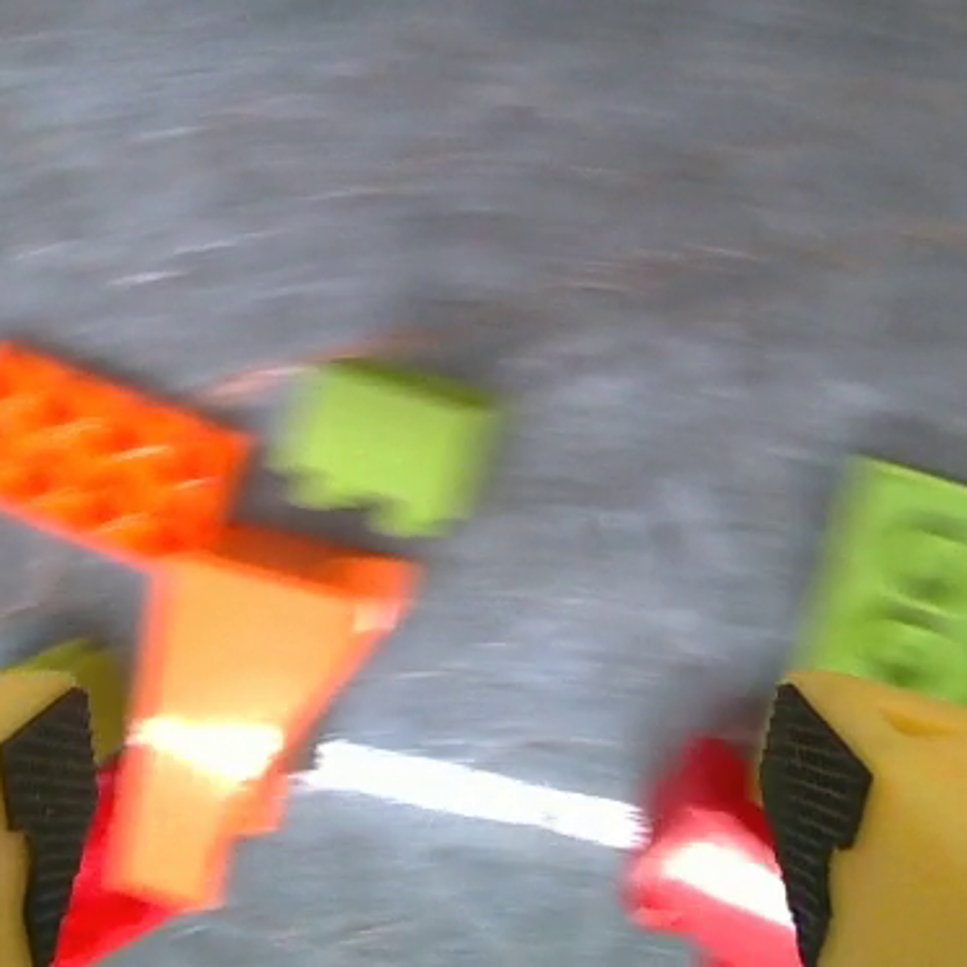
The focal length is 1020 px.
The orange lego located at (58, 447), left or right of the fingertips, and how much? Round it. Spell it out.
Answer: Eight centimetres left.
how far is the orange lego located at (58, 447) in front of gripper along the direction its pointing
Round it. Spell it out.
Answer: Eleven centimetres.
How far ahead of the fingertips is the light green lego located at (387, 436), measured along the gripper's pointing direction? Round it. Spell it out.
Answer: Eight centimetres.
